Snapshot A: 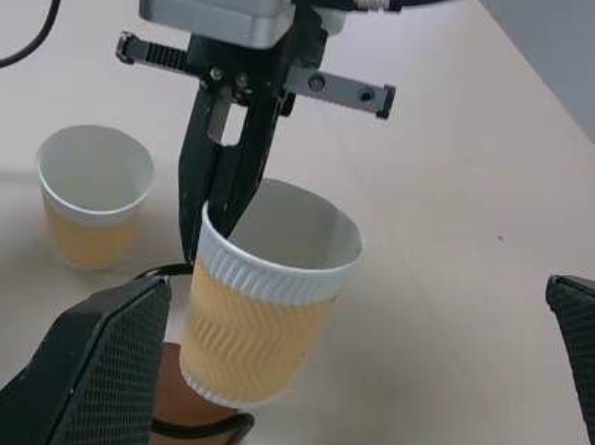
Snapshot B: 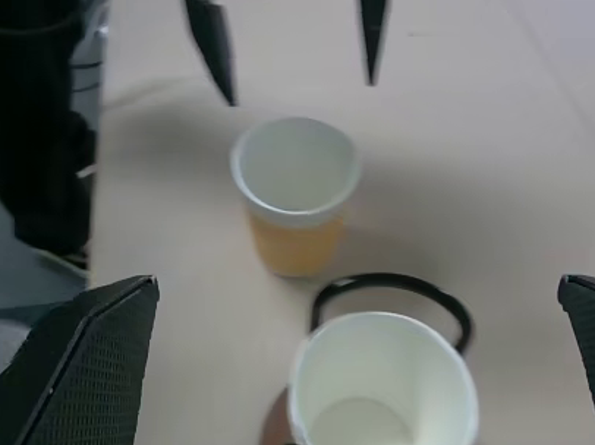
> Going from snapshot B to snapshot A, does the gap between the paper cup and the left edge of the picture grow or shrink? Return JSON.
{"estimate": "shrink"}
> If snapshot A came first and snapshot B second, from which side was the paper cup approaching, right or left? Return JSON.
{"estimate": "left"}
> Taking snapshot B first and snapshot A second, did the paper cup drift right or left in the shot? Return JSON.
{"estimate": "left"}
